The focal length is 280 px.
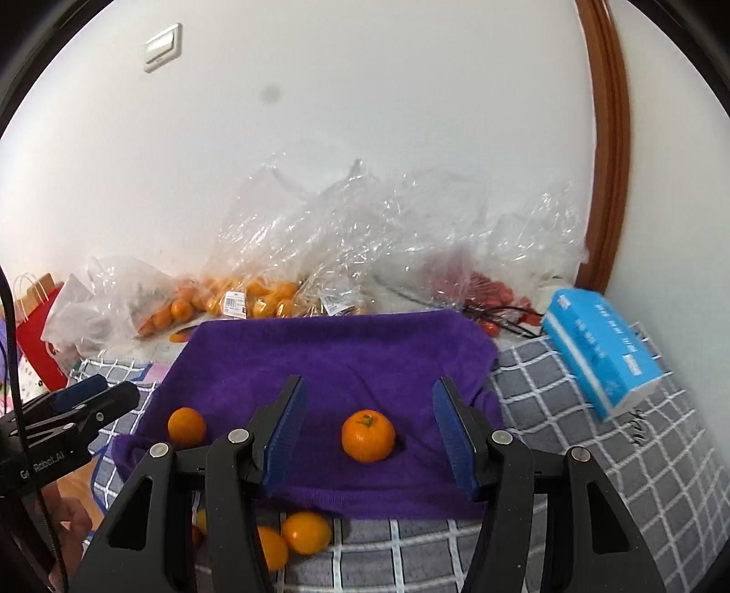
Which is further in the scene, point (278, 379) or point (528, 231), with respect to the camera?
point (528, 231)

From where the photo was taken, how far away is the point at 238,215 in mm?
347

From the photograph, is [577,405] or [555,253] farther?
[555,253]

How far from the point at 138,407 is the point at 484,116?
2.071ft

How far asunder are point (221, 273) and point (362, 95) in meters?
0.346

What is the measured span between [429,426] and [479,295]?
196 millimetres

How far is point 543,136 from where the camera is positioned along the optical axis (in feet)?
1.106

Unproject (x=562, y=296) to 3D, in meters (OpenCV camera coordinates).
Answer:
(0.220, -0.017, 0.267)

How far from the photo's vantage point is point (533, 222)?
0.353m

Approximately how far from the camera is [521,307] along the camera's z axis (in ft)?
1.124

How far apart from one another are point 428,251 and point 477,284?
11.5 centimetres

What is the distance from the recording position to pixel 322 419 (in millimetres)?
245

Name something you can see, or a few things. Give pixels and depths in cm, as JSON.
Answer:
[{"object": "blue rectangular tissue pack", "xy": [602, 351], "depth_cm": 20.2}, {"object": "green stem", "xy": [367, 419], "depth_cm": 20.4}]

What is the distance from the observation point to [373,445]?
19.4 centimetres

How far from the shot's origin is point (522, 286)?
1.206ft

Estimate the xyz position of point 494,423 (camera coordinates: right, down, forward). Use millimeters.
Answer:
(98, 89, 194)

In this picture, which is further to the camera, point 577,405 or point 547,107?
point 547,107

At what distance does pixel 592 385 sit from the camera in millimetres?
212
